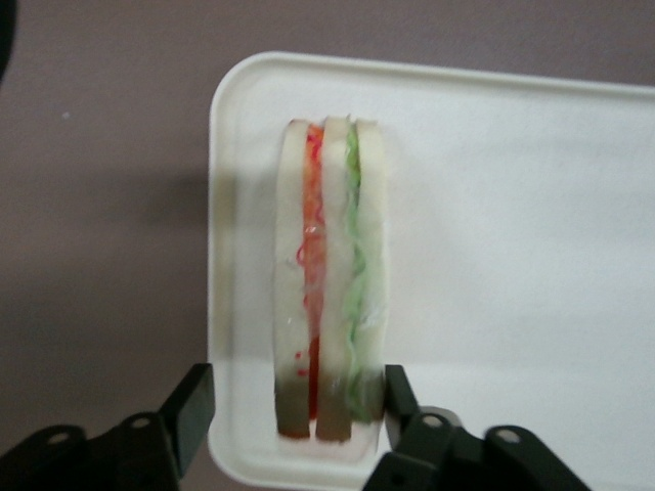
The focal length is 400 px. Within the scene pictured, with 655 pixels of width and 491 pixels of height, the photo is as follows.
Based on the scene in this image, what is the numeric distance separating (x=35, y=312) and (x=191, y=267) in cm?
10.9

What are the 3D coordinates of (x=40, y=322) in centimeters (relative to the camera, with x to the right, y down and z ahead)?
(-18.6, 4.6, 25.3)

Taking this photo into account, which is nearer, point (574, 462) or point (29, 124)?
point (29, 124)

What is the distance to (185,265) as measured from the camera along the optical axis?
9.44 inches

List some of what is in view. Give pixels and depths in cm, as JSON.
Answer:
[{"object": "sandwich", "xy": [328, 276], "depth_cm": 13.7}, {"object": "cream tray", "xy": [512, 256], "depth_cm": 22.9}]

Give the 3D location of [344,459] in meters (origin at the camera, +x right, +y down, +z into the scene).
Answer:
(0.010, 0.143, 0.271)

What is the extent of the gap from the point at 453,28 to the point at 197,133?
0.146 meters

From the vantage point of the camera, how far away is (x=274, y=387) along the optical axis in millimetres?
140

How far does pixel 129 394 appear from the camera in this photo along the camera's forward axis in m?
0.265

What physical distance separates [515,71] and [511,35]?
0.057ft

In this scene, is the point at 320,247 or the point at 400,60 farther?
the point at 400,60

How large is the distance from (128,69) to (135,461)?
20.0cm

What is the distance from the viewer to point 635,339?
243mm

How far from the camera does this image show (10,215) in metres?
0.235

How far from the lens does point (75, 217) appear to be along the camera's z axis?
0.234 metres

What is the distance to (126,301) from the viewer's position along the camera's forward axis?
247 millimetres

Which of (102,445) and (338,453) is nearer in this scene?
(102,445)

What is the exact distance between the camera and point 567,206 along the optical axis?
8.73 inches
